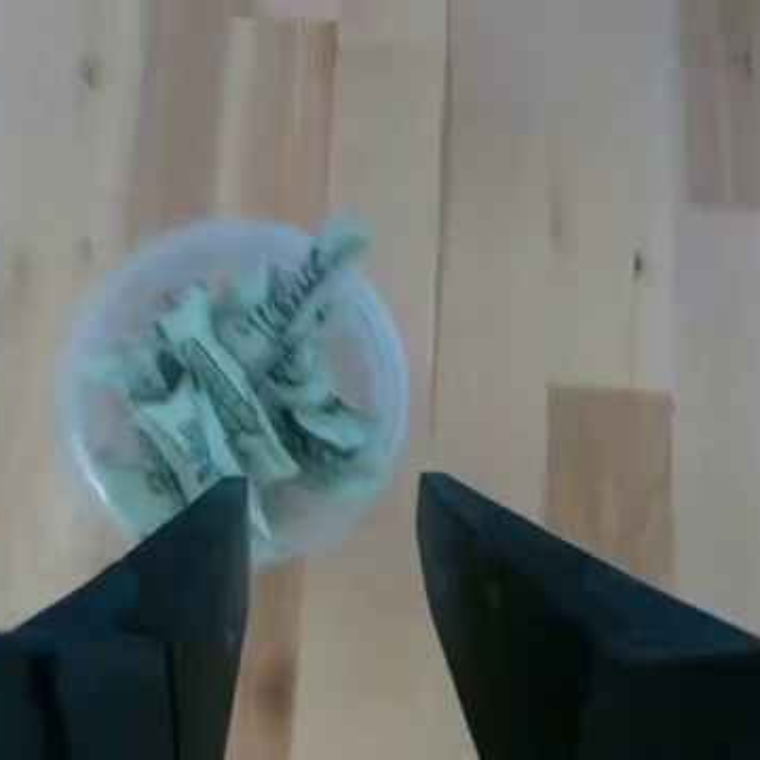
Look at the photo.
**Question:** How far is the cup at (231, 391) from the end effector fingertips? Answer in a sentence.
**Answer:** I estimate 0.086 m.

